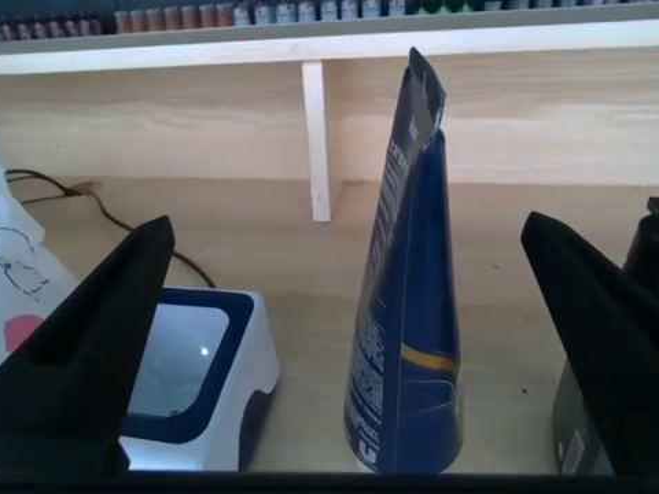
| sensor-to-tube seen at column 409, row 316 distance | 137 mm |
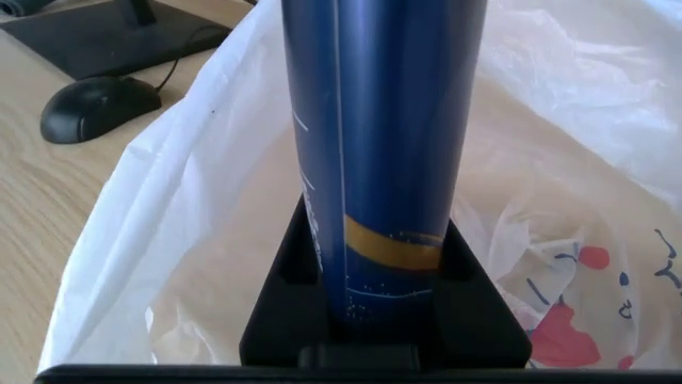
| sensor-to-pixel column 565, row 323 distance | 150 mm |
